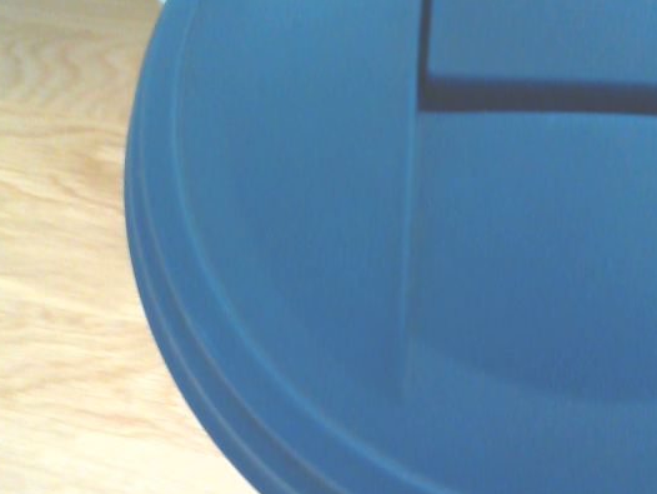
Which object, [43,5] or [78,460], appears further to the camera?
[43,5]

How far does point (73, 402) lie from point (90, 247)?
0.242 feet

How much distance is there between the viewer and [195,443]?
1.111 feet

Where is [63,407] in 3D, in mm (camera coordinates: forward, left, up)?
(348, 119, -72)

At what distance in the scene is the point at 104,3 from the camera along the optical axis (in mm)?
417

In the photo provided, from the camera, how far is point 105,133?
1.285 feet

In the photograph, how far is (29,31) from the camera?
16.32 inches

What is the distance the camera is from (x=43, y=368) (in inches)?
13.96

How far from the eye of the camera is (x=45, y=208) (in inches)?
14.97

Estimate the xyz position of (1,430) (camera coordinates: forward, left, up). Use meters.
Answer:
(0.347, 0.146, -0.082)

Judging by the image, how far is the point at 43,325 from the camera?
36.1cm

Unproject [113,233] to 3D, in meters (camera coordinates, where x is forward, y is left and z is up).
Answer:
(0.374, 0.105, 0.007)

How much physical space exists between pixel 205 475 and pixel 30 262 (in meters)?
0.134

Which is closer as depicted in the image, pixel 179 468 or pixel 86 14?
pixel 179 468

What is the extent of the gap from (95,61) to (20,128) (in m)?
0.052

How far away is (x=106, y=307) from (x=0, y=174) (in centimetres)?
9.2

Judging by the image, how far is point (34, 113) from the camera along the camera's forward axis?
39.8 cm

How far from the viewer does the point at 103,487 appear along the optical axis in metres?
0.336

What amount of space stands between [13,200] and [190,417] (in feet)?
0.469

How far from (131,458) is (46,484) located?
0.124ft
